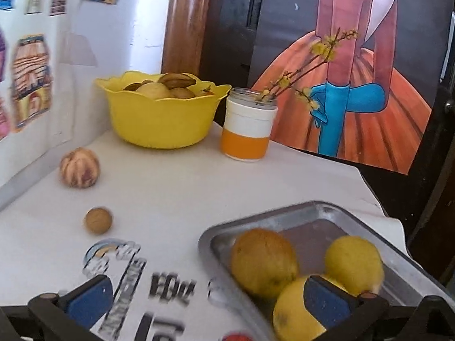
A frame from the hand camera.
- In photo terms, if a rope tied to the metal tray at pixel (310, 225) is pulled leftwards, does the metal tray at pixel (310, 225) move toward the centre or away from the centre?
- Toward the centre.
- Sorting the white-and-orange cup and the large yellow fruit at pixel (262, 257) by pixel row counted from the top, smallest first, which ends up first in the list: the large yellow fruit at pixel (262, 257) or the white-and-orange cup?
- The white-and-orange cup.
- In a nearest-first ordering of the large yellow fruit at pixel (262, 257) and the white-and-orange cup by distance from the camera, would placing the white-and-orange cup first be correct or wrong?
- Wrong.
- A time-of-flight sensor at the camera times light round trips. Which gives the shorter round trip: the white-and-orange cup or the large yellow fruit at pixel (262, 257)?
- The large yellow fruit.
